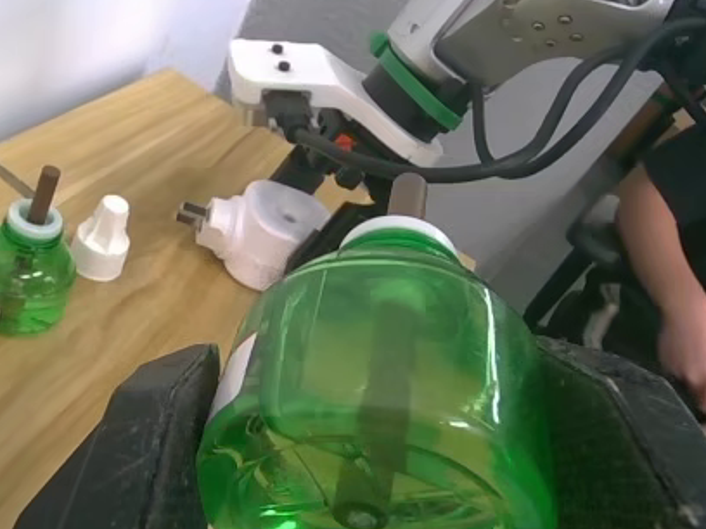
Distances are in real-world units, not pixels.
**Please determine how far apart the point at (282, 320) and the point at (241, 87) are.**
It comes to 0.235 meters.

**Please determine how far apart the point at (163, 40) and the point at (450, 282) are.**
It comes to 0.539 meters.

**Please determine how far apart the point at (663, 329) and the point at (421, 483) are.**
It comes to 0.979 meters.

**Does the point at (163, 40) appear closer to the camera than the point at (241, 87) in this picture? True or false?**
False

